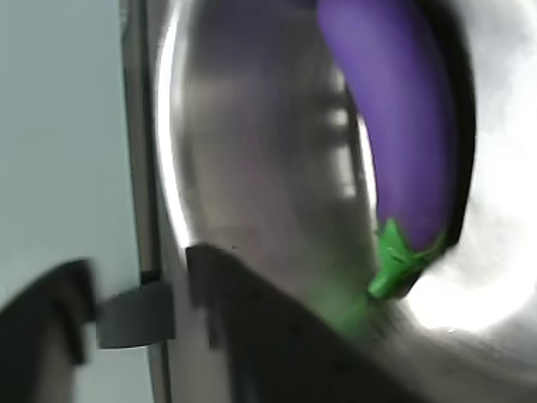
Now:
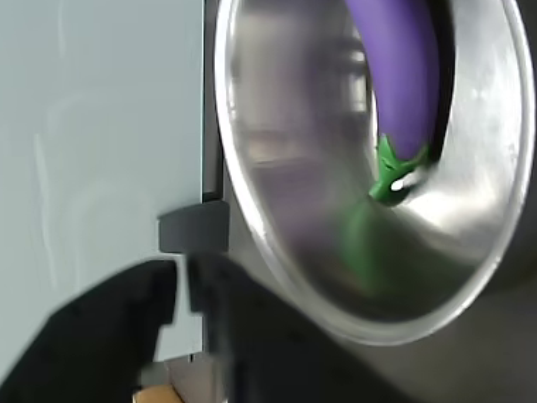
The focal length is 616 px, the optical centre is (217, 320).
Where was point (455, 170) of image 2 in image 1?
[482, 259]
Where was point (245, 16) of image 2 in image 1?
[193, 77]
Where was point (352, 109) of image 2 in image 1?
[338, 185]
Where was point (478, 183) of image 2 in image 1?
[515, 273]
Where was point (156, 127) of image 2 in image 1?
[77, 208]
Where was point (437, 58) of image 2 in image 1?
[453, 115]
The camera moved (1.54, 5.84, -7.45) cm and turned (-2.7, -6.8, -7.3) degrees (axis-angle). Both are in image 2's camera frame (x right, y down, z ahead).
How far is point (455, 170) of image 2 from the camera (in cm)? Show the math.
Same point in image 1: (482, 259)
Lens distortion: too large to triangulate
Depth ≈ 29.4 cm
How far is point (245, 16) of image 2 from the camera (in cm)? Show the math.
Same point in image 1: (193, 77)
Lens distortion: too large to triangulate
Depth ≈ 29.6 cm
